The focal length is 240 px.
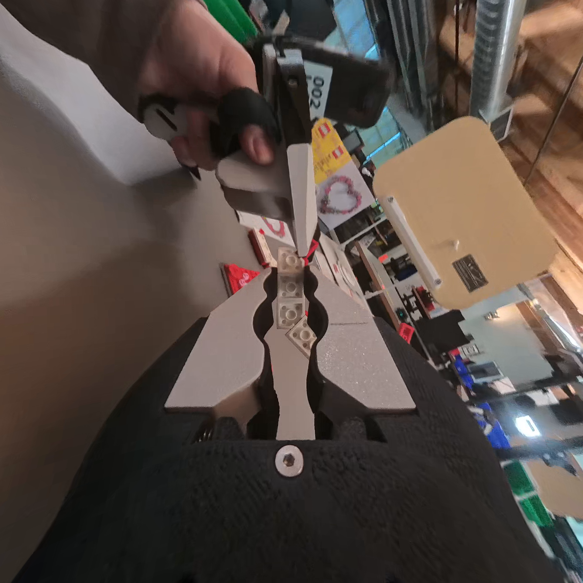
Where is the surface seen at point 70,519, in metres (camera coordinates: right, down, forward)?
(-0.041, 0.043, 0.046)

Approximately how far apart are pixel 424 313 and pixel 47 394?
162.50 inches

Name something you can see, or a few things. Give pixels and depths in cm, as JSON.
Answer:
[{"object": "yellow-cornered box", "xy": [334, 176], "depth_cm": 57.1}]

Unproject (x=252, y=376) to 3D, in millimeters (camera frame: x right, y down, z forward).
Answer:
(-11, 25, 72)

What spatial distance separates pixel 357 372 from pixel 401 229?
1.619ft

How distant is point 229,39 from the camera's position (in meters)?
0.14

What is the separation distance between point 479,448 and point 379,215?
3.72 meters

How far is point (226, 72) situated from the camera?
0.14 m

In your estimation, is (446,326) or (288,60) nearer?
(288,60)

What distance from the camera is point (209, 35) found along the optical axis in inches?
5.37

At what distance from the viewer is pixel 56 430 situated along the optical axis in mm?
103

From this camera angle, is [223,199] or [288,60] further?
[223,199]

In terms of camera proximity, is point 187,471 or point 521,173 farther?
point 521,173

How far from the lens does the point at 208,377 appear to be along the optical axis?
0.237 ft

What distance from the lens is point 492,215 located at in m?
0.48

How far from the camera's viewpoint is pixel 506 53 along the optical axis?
2.68 m

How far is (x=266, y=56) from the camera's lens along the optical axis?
158 mm

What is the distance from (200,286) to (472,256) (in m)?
0.53
